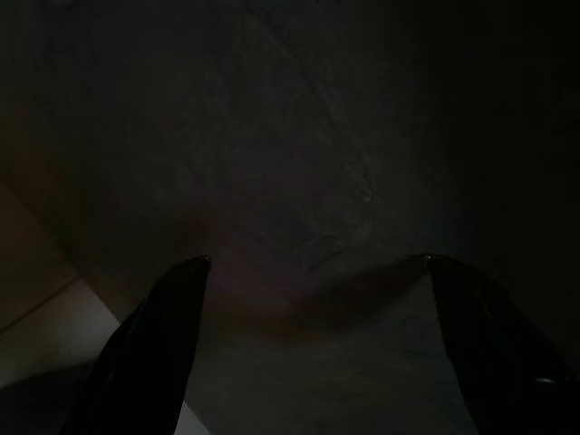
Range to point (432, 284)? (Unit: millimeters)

105 mm

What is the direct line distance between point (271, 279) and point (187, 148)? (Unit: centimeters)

6.6 cm

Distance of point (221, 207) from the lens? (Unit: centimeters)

15.3 cm

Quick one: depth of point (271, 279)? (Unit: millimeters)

161 mm

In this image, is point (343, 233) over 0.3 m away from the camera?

no

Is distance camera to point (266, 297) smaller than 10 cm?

no

